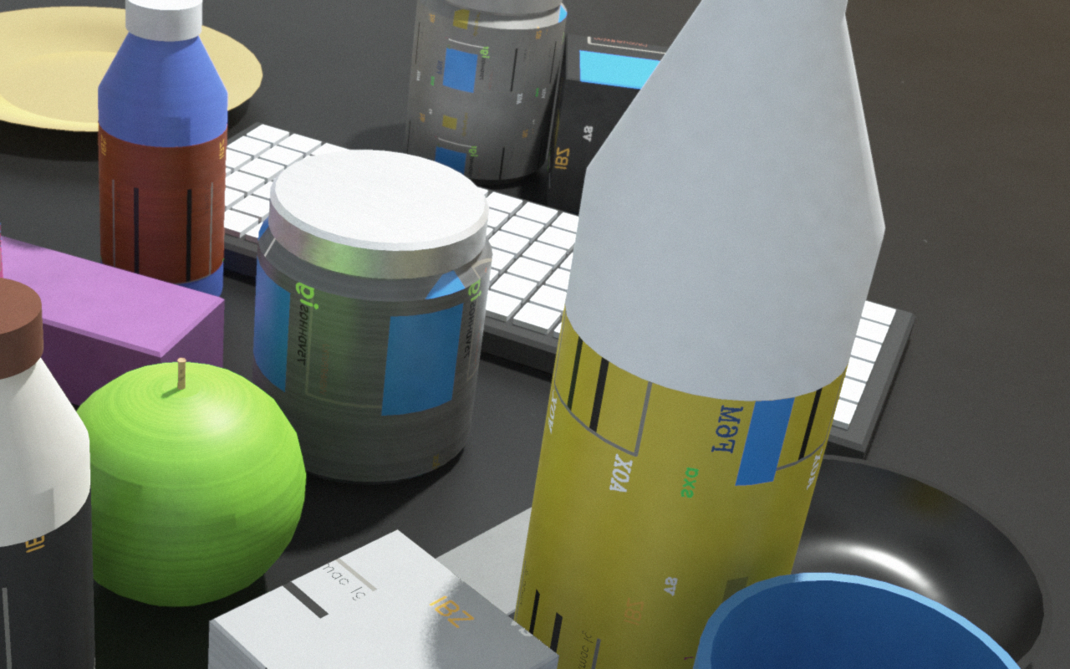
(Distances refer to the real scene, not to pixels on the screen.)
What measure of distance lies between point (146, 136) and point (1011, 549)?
368 mm

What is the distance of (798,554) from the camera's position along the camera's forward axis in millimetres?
556

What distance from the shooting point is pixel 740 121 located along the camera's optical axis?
34.3 centimetres

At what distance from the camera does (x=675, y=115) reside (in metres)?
0.350

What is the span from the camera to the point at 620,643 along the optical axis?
40.7cm

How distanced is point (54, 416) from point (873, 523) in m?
0.312

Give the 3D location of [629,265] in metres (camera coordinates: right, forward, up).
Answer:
(0.023, 0.358, 0.016)

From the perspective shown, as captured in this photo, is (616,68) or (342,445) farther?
(616,68)

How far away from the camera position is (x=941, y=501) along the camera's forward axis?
56.2 centimetres

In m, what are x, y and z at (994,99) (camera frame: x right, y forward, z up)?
(0.313, 1.027, 0.160)

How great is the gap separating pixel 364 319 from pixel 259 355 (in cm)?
5.7

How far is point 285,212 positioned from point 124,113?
121 mm

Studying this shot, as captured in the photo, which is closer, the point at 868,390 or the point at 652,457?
the point at 652,457

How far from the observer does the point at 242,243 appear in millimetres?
685

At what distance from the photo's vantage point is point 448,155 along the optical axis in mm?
792

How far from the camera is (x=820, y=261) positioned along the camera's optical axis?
1.149 ft

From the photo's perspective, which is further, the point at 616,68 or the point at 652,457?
the point at 616,68
